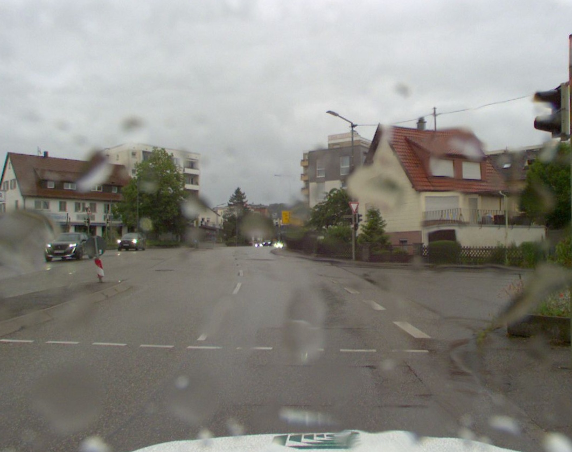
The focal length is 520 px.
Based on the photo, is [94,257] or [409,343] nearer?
[409,343]

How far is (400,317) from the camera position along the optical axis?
32.1 feet

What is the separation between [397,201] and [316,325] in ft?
87.9

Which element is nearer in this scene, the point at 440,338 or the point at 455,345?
the point at 455,345

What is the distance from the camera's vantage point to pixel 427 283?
53.1 ft

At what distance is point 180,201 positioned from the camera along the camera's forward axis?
244 ft

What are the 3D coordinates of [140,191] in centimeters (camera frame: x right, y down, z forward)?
(-1975, -464, 7269)

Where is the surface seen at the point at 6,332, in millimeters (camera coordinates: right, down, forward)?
(-4274, 1616, 8203)

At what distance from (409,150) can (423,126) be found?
3742 mm

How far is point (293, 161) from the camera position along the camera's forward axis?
62191mm

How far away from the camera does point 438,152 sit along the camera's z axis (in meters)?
33.4

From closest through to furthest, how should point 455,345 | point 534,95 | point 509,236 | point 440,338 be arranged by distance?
point 534,95 → point 455,345 → point 440,338 → point 509,236

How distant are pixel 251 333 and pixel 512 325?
3.85m

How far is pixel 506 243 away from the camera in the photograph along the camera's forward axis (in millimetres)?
30878

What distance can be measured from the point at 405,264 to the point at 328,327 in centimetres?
1929

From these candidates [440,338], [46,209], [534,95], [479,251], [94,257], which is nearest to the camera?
[534,95]

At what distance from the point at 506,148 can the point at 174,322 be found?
57.4 meters

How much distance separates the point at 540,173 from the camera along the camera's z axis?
39.3 meters

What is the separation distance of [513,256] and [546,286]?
62.4ft

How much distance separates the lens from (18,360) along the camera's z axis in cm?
651

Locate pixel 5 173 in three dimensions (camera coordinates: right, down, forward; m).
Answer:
(-39.16, -7.31, 75.24)

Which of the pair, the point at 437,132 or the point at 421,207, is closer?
the point at 421,207

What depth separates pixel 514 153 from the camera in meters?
57.0
